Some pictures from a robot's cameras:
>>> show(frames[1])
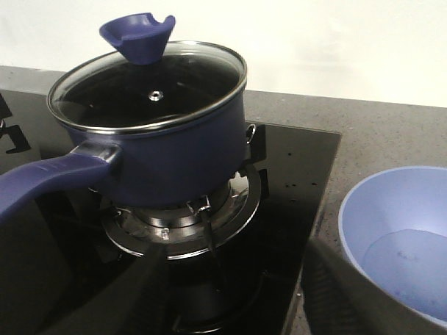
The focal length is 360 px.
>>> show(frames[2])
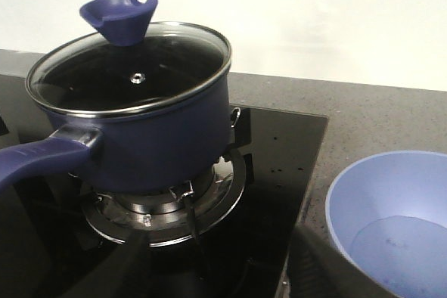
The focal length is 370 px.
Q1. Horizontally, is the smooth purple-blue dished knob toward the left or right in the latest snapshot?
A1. left

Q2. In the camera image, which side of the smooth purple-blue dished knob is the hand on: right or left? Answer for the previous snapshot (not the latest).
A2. right

